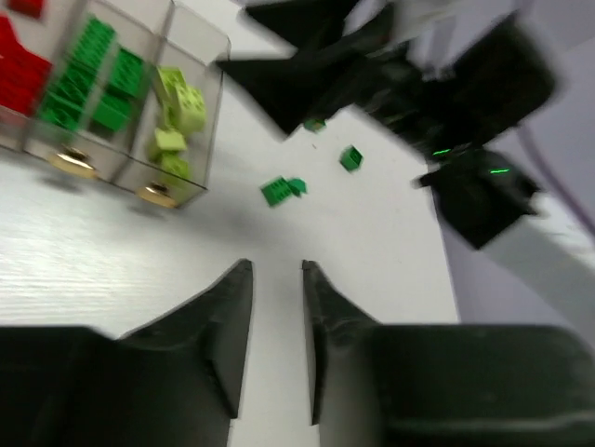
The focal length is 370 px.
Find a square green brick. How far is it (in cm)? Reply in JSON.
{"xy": [277, 190], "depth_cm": 50.8}
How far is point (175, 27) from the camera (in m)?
0.45
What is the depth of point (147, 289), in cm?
37.3
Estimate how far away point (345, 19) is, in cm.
30.0
